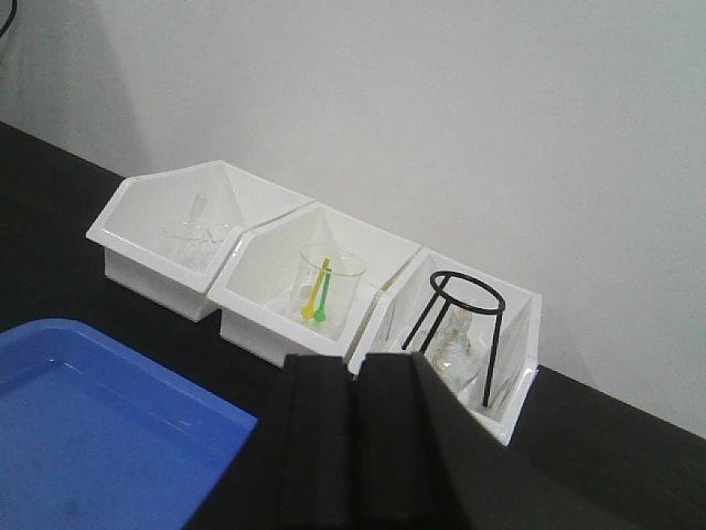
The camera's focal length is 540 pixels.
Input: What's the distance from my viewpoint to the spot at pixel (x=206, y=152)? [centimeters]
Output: 85.9
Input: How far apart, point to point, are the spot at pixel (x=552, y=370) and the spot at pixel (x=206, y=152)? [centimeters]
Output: 60.2
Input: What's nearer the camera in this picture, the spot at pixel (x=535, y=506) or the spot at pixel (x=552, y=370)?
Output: spot at pixel (x=535, y=506)
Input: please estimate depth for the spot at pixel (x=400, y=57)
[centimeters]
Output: 71.4
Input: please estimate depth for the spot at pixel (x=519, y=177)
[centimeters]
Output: 70.0
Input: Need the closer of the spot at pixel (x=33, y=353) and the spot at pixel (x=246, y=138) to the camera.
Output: spot at pixel (x=33, y=353)
